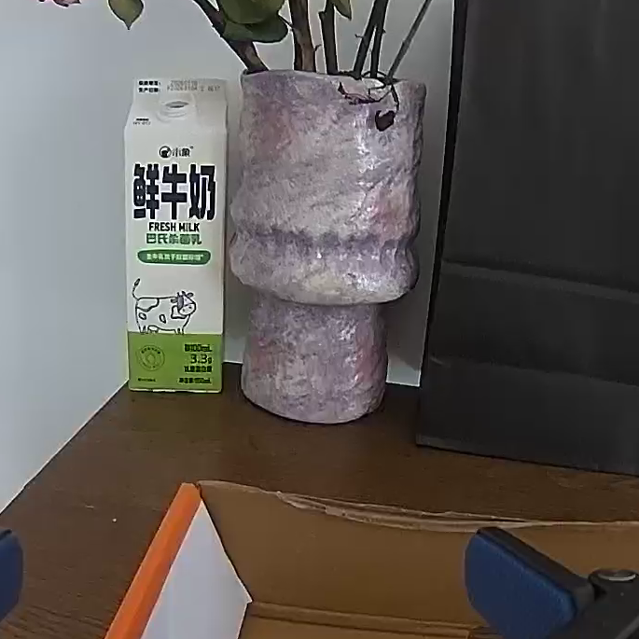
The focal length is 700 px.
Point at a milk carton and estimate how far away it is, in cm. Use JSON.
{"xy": [175, 127], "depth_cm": 46.6}
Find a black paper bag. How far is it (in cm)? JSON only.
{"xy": [636, 140], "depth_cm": 37.7}
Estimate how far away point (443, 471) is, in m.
0.452
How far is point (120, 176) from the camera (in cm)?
59.0
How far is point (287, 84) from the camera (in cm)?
40.7
